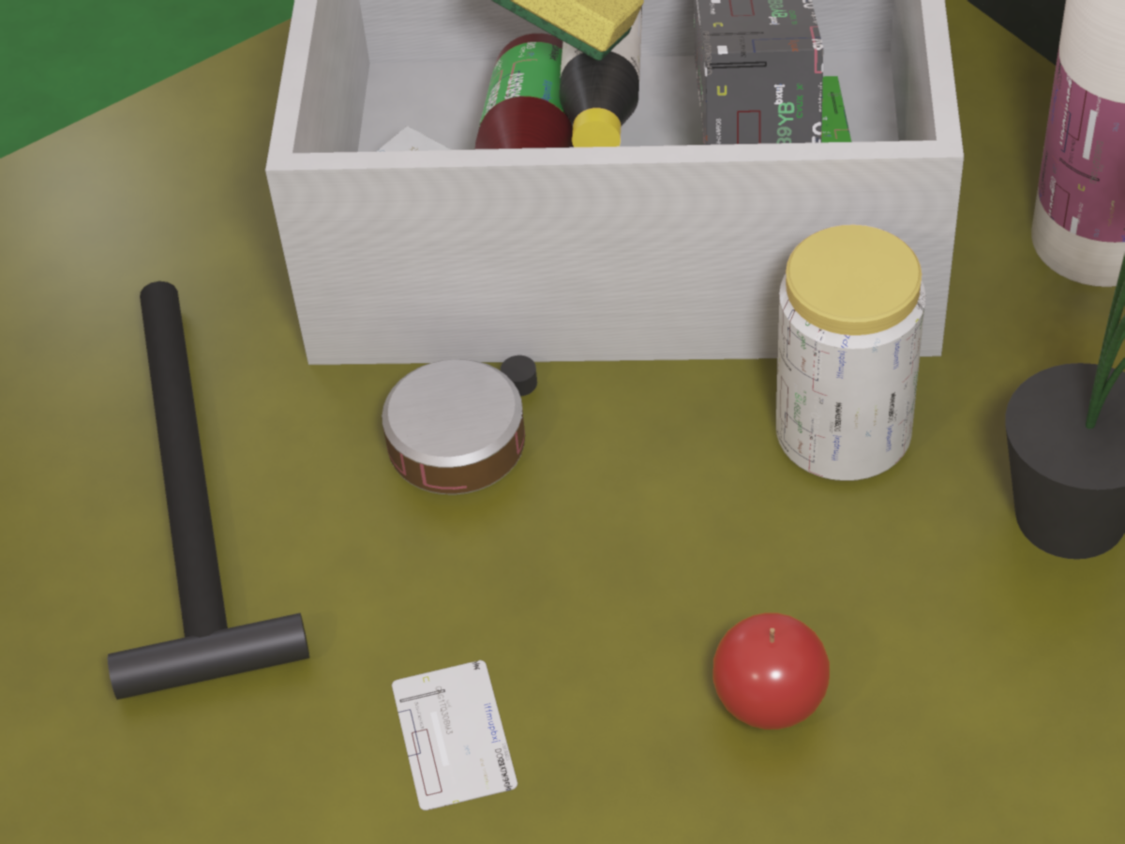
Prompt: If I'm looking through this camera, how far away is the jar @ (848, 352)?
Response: about 122 cm

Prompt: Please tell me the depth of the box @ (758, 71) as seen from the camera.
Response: about 132 cm

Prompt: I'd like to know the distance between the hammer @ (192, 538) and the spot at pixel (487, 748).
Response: about 22 cm

